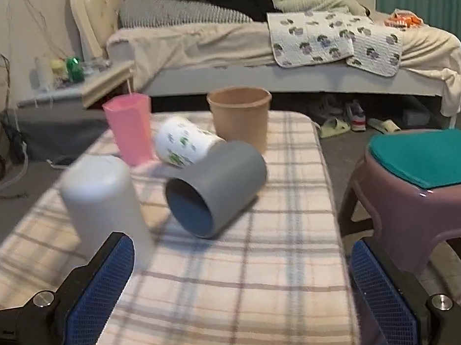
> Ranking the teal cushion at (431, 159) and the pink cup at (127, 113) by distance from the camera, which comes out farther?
The teal cushion.
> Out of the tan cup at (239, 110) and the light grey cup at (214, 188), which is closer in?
The light grey cup.
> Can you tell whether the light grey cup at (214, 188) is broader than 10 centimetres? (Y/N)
N.
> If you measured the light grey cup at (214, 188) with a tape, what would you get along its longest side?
11.6 centimetres.
